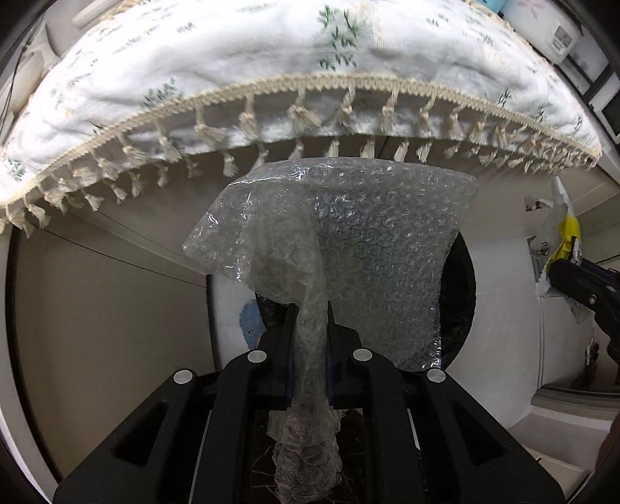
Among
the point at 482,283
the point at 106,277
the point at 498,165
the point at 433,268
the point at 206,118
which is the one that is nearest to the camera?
the point at 206,118

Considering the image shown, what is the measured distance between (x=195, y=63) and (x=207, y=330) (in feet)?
2.62

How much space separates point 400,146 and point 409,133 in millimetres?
23

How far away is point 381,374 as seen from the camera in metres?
0.07

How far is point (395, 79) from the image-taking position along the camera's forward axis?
0.358ft

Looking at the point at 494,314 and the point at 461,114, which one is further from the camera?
the point at 494,314

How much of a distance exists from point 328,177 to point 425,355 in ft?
0.42

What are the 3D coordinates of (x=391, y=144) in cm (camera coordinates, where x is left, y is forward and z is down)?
(-7.5, 18.8, -9.8)

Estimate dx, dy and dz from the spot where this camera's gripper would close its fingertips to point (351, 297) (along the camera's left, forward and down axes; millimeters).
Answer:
(-26, 6, -10)

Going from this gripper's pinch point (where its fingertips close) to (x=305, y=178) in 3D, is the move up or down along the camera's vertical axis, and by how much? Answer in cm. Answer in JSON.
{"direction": "up", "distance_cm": 7.2}

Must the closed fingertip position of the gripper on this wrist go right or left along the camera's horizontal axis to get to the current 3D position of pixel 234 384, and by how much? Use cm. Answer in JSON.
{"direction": "left", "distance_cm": 2.2}

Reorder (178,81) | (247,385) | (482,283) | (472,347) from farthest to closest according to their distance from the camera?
(482,283), (472,347), (178,81), (247,385)

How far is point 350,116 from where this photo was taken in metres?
0.13

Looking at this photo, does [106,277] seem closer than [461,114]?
No

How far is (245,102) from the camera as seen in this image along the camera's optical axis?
11.7 cm

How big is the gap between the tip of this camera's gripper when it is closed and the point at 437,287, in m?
0.09

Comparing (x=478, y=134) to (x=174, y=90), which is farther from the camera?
(x=478, y=134)

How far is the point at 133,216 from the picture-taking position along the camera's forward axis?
29.1 centimetres

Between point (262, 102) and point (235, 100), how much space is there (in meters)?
0.02

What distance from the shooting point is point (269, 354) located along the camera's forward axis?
3.14 inches

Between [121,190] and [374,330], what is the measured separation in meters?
0.25

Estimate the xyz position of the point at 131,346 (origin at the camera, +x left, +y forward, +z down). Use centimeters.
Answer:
(33.8, 34.0, 17.5)

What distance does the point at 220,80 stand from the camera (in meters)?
0.10

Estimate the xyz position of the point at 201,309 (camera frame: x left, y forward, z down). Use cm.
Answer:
(34.9, 71.6, 17.9)

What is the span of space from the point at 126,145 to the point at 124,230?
0.29 m

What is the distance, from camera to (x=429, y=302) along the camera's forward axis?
0.472ft

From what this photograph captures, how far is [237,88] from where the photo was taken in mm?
106
